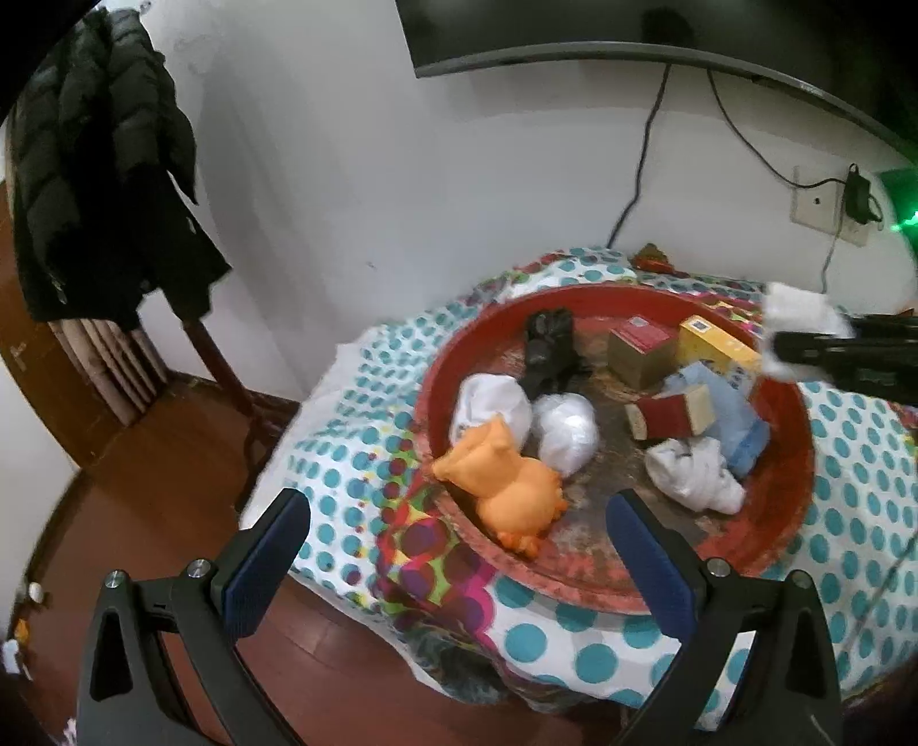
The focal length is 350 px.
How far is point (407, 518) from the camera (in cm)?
23.5
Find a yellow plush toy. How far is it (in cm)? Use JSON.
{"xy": [517, 496], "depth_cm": 18.6}
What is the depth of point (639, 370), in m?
0.264
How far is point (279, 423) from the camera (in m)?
1.013
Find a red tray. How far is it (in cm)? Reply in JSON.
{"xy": [578, 568], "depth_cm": 18.5}
